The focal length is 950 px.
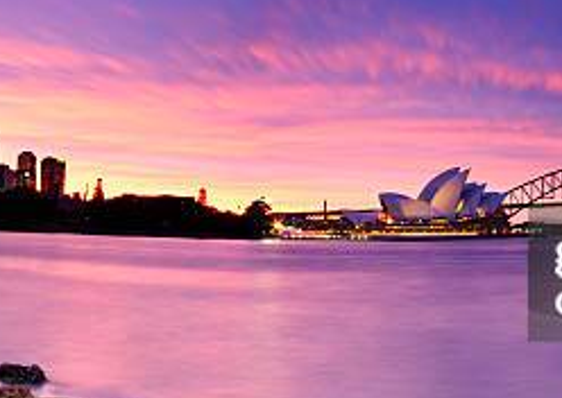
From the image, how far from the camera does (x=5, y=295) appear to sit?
48.4 meters

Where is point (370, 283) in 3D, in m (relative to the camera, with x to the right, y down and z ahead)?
(6.48, 6.05, 68.09)

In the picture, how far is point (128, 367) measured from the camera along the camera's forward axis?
82.3 ft

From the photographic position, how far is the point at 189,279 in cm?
6890

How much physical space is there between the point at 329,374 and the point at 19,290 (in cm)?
3123

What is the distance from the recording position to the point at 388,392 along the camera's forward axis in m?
21.2

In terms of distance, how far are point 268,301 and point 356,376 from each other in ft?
84.6

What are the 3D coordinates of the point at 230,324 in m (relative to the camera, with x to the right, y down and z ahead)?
(-1.83, 4.72, 36.96)

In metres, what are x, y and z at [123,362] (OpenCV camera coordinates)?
(-4.00, 4.22, 25.83)

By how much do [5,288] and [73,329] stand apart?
20.5 metres

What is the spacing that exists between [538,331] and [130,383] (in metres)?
16.8

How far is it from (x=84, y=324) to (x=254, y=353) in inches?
379

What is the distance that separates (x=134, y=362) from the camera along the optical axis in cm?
2594

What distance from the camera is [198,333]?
3348 centimetres

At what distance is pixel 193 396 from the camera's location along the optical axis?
20735 mm

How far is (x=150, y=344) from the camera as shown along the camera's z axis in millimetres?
30056

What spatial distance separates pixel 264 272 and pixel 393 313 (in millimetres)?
38915

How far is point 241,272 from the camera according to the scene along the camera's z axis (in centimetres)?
8094
